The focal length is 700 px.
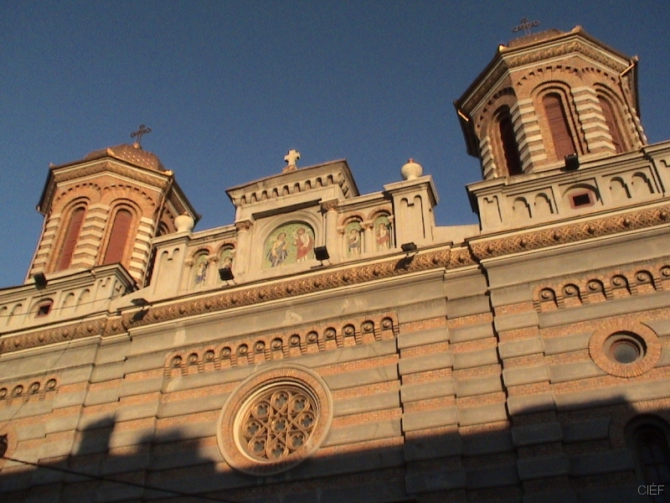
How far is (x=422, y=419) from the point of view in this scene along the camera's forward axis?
11.7m

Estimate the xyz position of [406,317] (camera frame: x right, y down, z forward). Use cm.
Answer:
(134, 123, 1312)

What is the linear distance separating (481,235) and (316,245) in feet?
12.3

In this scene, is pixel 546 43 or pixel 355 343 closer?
pixel 355 343

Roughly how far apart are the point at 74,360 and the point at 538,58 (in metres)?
13.5

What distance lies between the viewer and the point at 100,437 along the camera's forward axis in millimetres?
13820

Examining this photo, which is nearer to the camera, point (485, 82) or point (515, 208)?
point (515, 208)

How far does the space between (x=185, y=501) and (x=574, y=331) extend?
24.1 feet

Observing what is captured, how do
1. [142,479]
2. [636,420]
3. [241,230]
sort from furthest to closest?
[241,230] > [142,479] > [636,420]

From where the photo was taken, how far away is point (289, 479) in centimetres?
1202

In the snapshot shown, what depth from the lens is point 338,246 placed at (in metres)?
15.2

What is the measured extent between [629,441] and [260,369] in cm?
663

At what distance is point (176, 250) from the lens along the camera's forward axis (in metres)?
16.7

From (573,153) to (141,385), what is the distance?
1070 cm

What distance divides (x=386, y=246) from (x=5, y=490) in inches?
352

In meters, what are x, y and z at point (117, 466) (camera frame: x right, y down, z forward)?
(-4.07, 4.02, 13.17)

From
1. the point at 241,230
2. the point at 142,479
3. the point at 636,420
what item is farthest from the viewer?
the point at 241,230

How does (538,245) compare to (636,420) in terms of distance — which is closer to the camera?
(636,420)

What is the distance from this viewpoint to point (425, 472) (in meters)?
11.1

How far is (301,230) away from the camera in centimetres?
1603

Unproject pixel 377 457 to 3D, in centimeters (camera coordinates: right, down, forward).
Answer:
(70, 341, 1169)

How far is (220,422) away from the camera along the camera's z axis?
43.0 ft

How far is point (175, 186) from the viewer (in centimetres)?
2169
